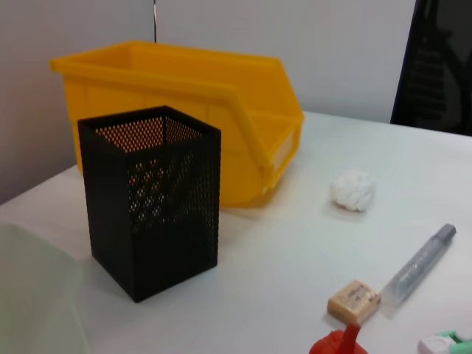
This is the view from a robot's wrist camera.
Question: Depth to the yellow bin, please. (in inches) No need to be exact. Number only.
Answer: 15

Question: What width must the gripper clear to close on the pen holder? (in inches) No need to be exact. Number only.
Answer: 4

